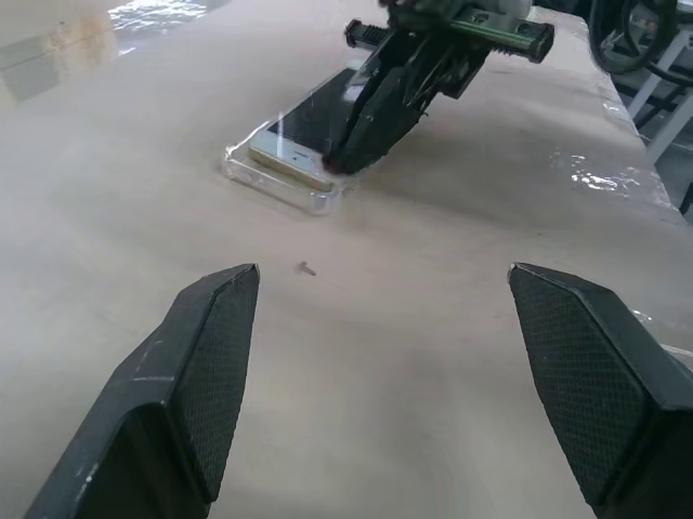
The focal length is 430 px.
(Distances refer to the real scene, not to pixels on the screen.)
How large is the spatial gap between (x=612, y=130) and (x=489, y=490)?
0.949 feet

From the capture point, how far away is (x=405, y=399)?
0.121 metres

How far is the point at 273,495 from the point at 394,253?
9.7cm

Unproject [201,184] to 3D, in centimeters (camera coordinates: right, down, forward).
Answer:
(-6.0, -3.2, 17.7)

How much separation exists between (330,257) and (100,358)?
8.1cm

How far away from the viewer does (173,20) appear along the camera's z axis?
299 millimetres

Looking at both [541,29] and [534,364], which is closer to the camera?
[534,364]

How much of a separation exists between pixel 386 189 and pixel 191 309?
13.8 centimetres

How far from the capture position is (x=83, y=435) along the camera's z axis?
5.4 centimetres

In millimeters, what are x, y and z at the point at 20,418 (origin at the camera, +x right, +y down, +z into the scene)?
(-78, 38, 100)

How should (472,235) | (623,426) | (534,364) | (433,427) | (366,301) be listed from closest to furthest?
1. (623,426)
2. (534,364)
3. (433,427)
4. (366,301)
5. (472,235)

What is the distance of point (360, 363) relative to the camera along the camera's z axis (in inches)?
5.01

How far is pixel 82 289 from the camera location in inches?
5.07

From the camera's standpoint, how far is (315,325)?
13.4 cm

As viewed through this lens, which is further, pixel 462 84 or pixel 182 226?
pixel 462 84

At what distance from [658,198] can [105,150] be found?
0.287 meters

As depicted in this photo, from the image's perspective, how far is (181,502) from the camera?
6.4 cm

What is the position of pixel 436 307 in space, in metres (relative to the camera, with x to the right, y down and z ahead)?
(0.031, 0.016, 0.149)

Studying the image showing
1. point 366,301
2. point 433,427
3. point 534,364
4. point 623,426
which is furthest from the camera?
point 366,301

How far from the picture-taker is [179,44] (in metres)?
0.272

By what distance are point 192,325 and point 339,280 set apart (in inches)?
3.43

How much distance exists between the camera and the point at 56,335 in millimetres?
117

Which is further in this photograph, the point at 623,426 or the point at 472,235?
the point at 472,235
